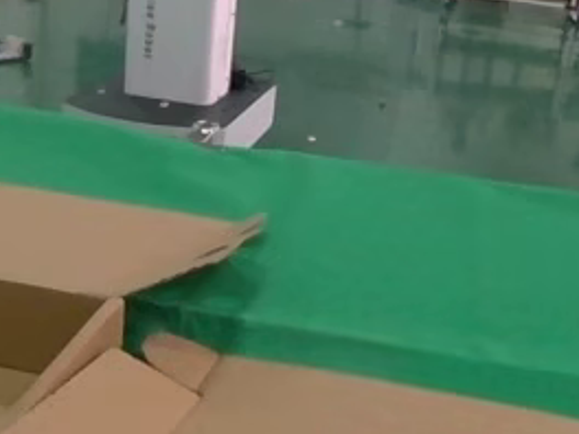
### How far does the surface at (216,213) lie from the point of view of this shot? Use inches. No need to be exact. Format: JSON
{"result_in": 27}

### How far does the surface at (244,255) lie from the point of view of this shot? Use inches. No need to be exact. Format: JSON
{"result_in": 24}

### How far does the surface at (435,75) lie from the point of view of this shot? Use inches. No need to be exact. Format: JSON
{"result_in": 169}

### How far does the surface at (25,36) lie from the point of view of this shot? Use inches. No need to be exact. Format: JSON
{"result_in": 170}

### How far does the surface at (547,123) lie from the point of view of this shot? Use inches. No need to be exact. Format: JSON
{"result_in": 147}

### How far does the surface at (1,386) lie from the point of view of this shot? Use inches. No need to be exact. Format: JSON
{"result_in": 18}

